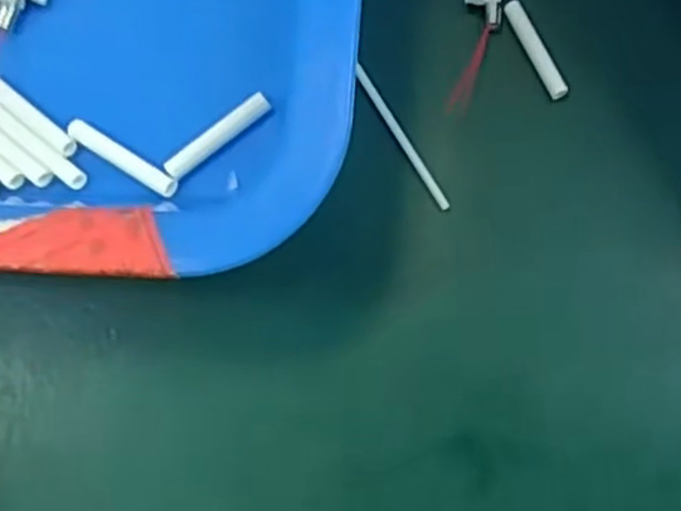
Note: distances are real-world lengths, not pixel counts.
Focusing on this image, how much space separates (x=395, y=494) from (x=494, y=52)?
0.424 ft

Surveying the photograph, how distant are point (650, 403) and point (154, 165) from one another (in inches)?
5.67

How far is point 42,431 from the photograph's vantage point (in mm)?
229

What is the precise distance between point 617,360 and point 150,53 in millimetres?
148

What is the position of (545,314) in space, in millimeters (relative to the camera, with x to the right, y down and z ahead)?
(57, 16, 212)

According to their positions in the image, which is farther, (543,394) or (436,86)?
(436,86)

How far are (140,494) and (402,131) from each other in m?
0.124

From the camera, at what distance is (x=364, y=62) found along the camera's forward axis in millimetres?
233

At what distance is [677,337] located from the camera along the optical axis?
20.4 cm

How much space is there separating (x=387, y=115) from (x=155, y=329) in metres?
0.088

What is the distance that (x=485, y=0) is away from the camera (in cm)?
22.9

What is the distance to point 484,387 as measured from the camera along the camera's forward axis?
0.213 meters

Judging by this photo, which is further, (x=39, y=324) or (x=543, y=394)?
(x=39, y=324)

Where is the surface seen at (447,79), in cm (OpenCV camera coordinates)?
(3.2, -5.0, 23.2)

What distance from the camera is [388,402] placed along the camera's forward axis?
0.218 meters

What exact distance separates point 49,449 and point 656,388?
167 millimetres

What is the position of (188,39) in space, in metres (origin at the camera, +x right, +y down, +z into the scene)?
(-0.037, -0.055, 0.220)

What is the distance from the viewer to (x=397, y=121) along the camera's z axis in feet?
0.749

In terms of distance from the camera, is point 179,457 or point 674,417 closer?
point 674,417

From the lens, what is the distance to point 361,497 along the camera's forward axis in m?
0.214

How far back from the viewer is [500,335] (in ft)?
0.702
